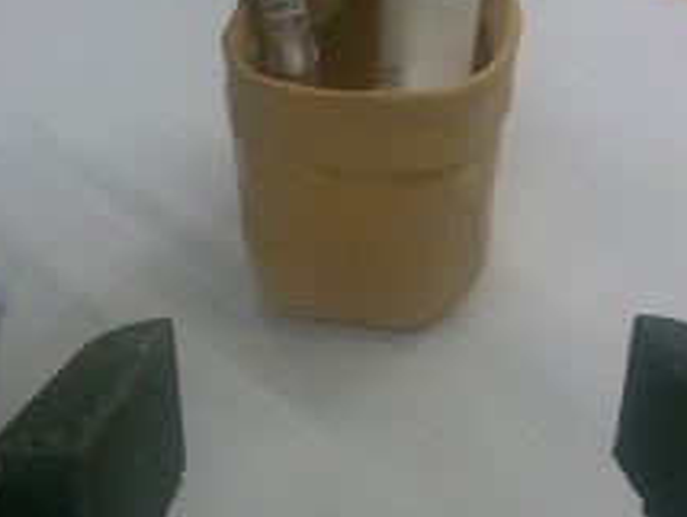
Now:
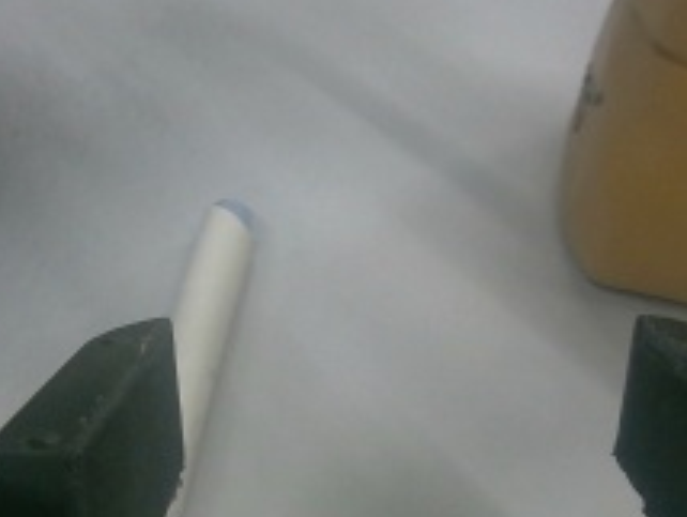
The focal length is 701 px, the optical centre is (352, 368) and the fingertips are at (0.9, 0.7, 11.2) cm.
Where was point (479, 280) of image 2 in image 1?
[190, 324]
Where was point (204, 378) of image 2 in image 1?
out of view
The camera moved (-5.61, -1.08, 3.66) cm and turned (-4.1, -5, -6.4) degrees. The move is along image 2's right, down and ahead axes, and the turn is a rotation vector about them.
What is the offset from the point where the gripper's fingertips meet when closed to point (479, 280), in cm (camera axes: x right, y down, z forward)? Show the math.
Match in image 1: (190, 324)
Lens distortion: small
With the camera's turn undone = (190, 324) rotated by (4.1, 5, 6.4) degrees = (261, 260)
Disparity in x = 261 - 479 = -218 px
Pixels from centre = 261 - 352 = -91 px
Depth = (focal length * move right - pixels from centre * move ahead) / disparity = (701 * (-5.61) - (-91) * 3.66) / (-218) = (-3932.61 - (-333.06)) / (-218) = -3599.55 / (-218) = 16.5 cm
Right of the camera = (x - centre x) * depth / focal length = (479 - 352) * 16.5 / 701 = 3.0 cm
Down from the camera = (y - centre y) * depth / focal length = (280 - 368) * 16.5 / 701 = -2.1 cm
Offset = (right, down, depth) - fingertips = (3.0, -2.1, 16.5) - (0.9, 0.7, 11.2) = (2.1, -2.8, 5.3) cm
Between the fingers? no
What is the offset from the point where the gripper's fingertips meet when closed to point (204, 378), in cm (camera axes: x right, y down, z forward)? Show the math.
Match in image 1: out of view, so can't triangulate
Estimated depth ≈ 14.2 cm
Right of the camera = (x - centre x) * depth / focal length = (204 - 352) * 14.2 / 701 = -3.0 cm
Down from the camera = (y - centre y) * depth / focal length = (378 - 368) * 14.2 / 701 = 0.2 cm
Offset = (right, down, depth) - fingertips = (-3.0, 0.2, 14.2) - (0.9, 0.7, 11.2) = (-3.9, -0.5, 3.0) cm
Between the fingers? no
